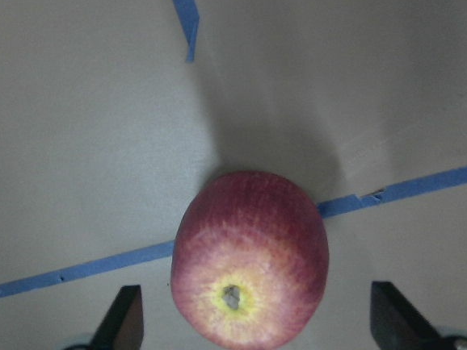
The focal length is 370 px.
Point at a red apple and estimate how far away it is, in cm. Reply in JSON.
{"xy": [250, 255], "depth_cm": 15.4}
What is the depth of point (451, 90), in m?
0.178
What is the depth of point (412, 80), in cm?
17.9
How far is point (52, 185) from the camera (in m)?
0.218
